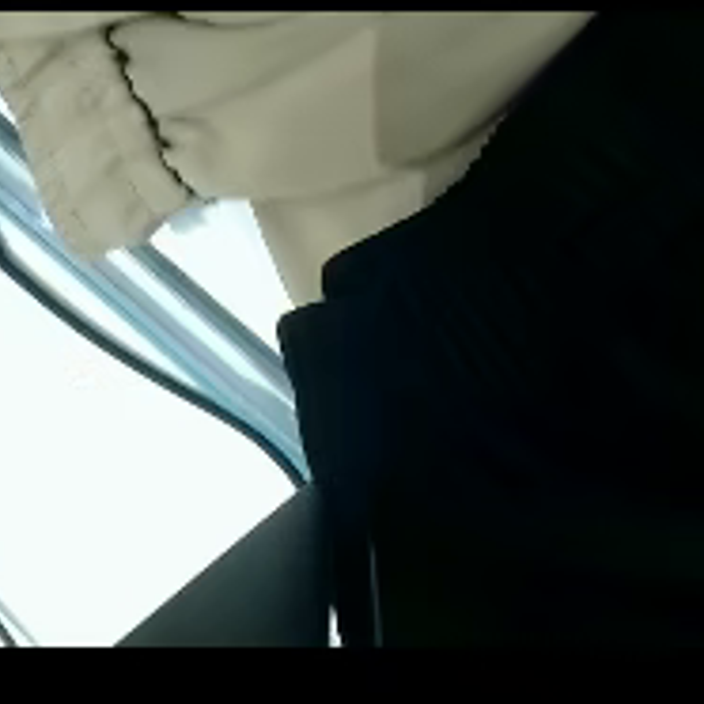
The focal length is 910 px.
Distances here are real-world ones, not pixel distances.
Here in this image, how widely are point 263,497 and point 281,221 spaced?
103mm

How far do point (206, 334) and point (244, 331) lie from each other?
1.4 cm

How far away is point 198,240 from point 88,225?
3.7 centimetres

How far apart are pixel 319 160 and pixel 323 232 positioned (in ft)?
0.07

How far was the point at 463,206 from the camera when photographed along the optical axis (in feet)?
0.74

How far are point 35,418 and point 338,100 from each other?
0.17 meters

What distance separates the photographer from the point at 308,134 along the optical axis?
0.23 m

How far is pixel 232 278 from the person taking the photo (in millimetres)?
291

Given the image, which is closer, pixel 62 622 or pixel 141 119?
pixel 141 119

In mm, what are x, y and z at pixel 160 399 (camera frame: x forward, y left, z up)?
(310, 65, -16)

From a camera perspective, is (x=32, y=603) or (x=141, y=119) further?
(x=32, y=603)

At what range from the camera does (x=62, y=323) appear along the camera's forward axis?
0.31 metres

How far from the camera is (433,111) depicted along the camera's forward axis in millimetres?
216

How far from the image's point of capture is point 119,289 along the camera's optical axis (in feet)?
0.99

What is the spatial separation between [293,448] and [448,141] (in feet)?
0.40

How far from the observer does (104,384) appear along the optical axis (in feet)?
1.03

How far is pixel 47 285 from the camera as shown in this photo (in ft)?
1.02

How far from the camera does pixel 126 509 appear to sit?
0.33 metres

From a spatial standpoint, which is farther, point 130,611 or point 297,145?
point 130,611

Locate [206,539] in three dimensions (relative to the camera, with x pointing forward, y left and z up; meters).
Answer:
(0.319, 0.051, -0.066)

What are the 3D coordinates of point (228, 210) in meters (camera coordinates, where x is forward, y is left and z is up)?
(0.285, 0.039, 0.045)
